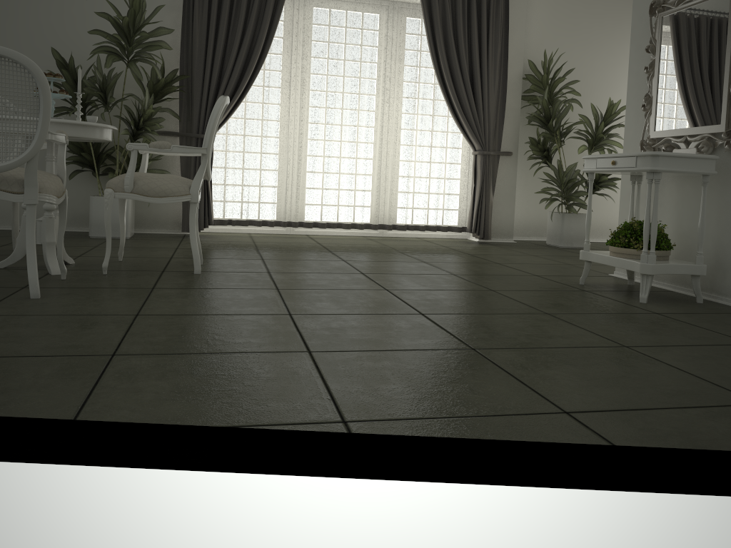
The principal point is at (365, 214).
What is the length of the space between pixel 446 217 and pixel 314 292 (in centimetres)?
352

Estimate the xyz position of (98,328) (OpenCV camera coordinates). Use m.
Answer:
(-0.97, 0.41, 2.29)

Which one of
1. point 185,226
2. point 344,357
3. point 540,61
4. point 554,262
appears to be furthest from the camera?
point 540,61

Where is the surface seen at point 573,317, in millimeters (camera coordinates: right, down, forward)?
(949, 472, 2873)

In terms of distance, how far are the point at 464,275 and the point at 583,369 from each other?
205 centimetres

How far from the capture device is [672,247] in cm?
361

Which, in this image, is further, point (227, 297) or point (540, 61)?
point (540, 61)

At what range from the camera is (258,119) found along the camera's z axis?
20.2 ft

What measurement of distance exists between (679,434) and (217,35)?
535 centimetres

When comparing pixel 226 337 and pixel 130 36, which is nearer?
pixel 226 337

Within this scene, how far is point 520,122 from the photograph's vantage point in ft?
23.4

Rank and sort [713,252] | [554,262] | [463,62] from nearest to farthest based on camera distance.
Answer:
[713,252] → [554,262] → [463,62]

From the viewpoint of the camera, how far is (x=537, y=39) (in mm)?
7105

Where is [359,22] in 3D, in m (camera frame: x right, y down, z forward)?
(-0.06, -1.91, 6.27)

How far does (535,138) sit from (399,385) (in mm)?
5846

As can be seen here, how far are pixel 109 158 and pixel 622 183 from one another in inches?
166

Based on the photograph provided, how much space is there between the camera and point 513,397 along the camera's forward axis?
1.73 m

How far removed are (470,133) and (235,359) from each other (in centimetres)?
479

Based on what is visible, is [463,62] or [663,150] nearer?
[663,150]

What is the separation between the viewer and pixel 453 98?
20.7 feet

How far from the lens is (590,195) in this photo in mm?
3887

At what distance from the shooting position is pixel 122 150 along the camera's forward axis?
5.65 m

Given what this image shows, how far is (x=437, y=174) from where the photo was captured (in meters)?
6.51
